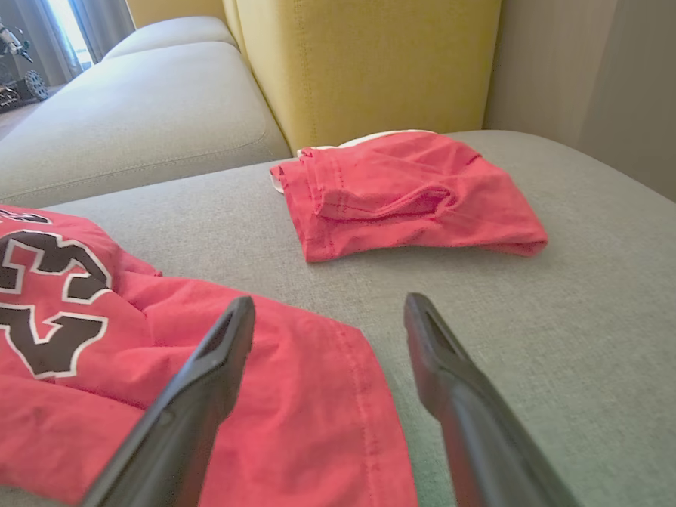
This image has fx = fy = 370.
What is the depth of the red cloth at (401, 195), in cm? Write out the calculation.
Real span: about 16.0 cm
Edges: (285, 199), (519, 191)
Apparent span = sqrt((519 - 285)^2 + (199 - 191)^2) = 234 px
Distance from the camera = focal length * real span / apparent span = 370 * 16.0 / 234 = 25.3 cm
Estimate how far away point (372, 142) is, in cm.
32.0
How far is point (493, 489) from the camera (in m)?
0.060
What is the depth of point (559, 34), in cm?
44.2
